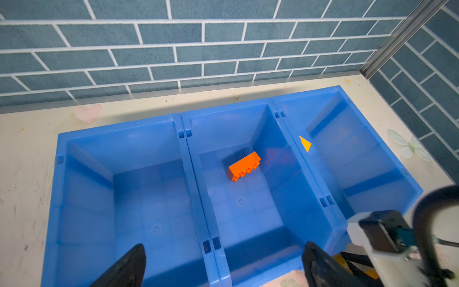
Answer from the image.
> distance from camera to the orange brick at (243, 166)?
29.7cm
> Do I correct left or right to get aligned with the orange brick at (243, 166)?
Right
